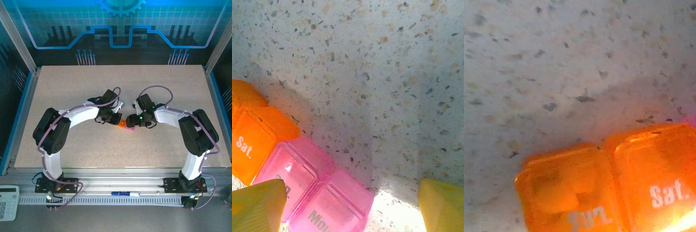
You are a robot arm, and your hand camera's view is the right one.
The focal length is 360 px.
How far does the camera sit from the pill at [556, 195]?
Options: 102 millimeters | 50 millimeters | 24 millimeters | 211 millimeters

102 millimeters

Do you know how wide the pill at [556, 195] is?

11 millimeters

